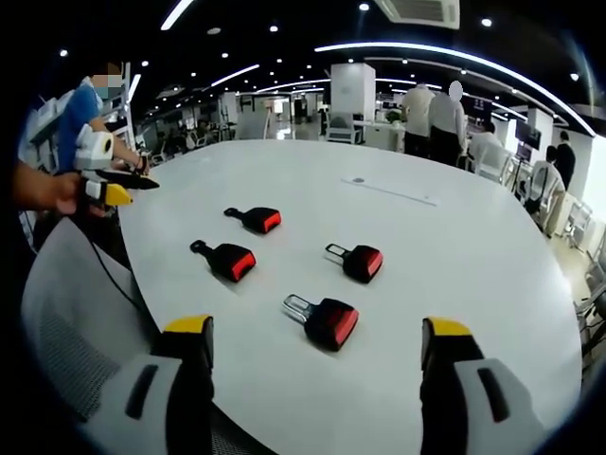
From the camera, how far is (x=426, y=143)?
204.4 cm

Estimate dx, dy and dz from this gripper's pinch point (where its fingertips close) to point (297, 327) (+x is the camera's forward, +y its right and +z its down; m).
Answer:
(0.090, -0.020, 0.051)

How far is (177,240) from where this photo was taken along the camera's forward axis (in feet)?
1.20

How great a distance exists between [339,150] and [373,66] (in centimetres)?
568.6

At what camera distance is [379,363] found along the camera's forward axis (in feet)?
0.56

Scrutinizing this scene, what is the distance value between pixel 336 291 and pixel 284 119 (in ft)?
21.59

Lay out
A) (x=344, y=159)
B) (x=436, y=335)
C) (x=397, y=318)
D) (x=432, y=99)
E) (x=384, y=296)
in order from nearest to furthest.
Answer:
(x=436, y=335), (x=397, y=318), (x=384, y=296), (x=344, y=159), (x=432, y=99)

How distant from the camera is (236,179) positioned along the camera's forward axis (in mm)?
653

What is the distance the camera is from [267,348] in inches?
7.55

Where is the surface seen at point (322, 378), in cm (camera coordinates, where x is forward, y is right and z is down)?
(16.2, 1.1, 14.9)

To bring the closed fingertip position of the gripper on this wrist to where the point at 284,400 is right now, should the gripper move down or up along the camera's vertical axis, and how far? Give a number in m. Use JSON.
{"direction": "down", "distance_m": 0.103}

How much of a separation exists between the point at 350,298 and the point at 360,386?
11.8 centimetres

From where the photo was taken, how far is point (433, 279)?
260mm

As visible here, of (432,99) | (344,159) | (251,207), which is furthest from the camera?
(432,99)

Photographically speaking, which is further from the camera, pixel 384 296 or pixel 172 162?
pixel 172 162

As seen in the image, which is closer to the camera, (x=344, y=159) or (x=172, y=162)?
(x=344, y=159)

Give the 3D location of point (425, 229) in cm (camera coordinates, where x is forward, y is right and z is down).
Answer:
(36.9, 23.9, -0.3)

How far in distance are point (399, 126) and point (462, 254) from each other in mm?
3253

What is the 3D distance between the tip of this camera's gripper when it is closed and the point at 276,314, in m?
0.12

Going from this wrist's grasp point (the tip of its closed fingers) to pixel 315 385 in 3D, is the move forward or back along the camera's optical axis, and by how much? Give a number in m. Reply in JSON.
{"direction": "forward", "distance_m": 0.031}

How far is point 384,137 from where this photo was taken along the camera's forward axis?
2.84 meters

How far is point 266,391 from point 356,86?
5.78 metres

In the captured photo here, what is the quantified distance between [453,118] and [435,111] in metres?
0.23

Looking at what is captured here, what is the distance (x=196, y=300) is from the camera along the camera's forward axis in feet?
0.80

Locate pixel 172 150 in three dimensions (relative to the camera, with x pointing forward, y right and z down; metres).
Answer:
(4.189, -3.802, -2.234)

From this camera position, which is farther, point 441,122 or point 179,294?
point 441,122

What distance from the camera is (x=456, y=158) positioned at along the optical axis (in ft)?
5.78
